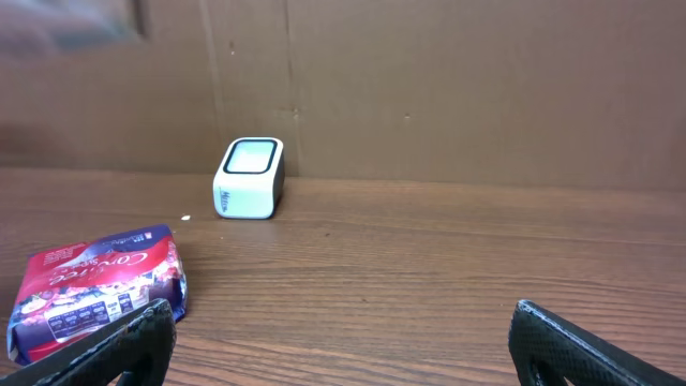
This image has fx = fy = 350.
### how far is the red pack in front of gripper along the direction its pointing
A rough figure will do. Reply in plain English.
Approximately 17 centimetres.

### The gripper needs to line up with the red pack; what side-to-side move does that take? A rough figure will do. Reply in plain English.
From here, 22 centimetres to the left.

